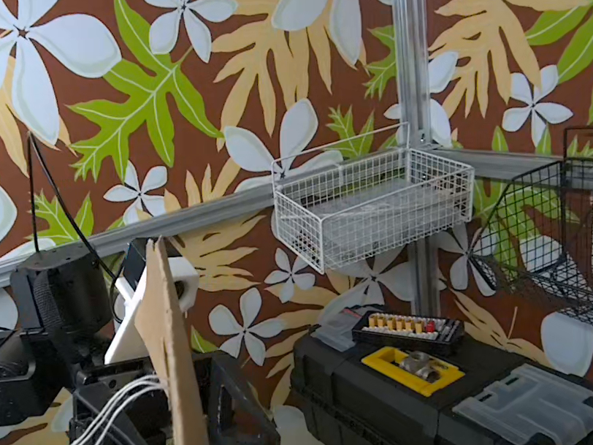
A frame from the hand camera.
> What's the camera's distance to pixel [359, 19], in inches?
Pixel [359, 19] sits about 34.5 in away.
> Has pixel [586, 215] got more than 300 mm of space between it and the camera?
Yes
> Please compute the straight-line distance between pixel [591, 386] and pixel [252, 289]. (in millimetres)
roughly 481 mm
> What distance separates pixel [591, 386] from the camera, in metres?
Around 0.629 m.
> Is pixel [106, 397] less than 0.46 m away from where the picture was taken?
Yes
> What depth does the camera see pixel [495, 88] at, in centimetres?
Approximately 80.6 cm.
